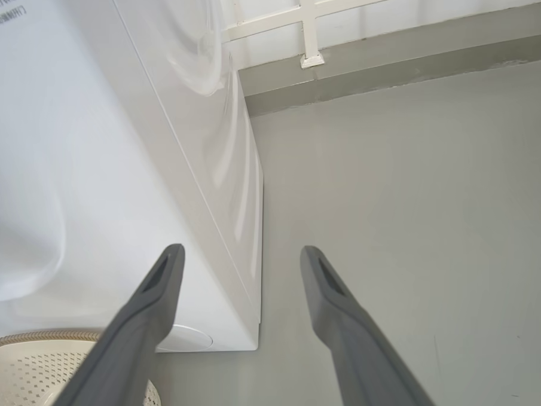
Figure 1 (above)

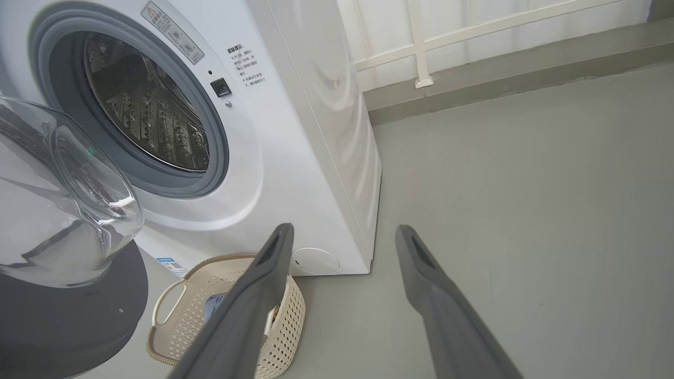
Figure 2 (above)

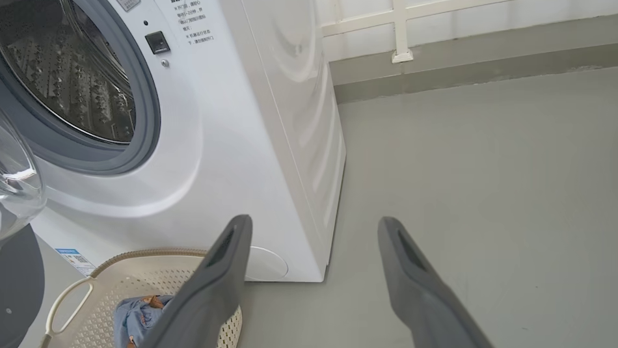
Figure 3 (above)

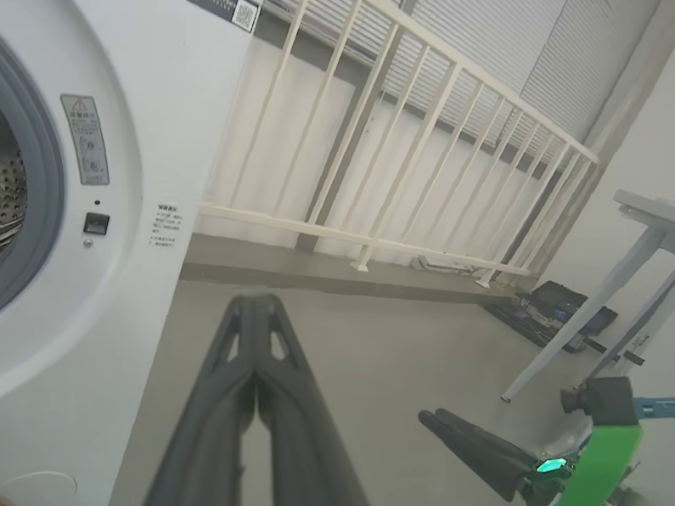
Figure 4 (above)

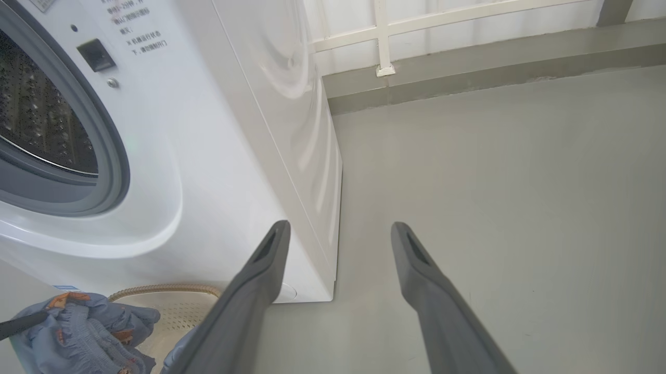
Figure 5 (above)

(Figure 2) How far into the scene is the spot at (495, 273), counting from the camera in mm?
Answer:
~484 mm
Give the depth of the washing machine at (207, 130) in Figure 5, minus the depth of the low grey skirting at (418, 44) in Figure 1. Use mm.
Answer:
-699 mm
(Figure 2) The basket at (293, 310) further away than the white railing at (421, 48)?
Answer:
No
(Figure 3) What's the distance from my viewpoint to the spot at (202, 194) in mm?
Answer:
~465 mm
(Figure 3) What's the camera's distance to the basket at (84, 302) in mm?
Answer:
~538 mm
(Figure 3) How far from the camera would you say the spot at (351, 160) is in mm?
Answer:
~863 mm
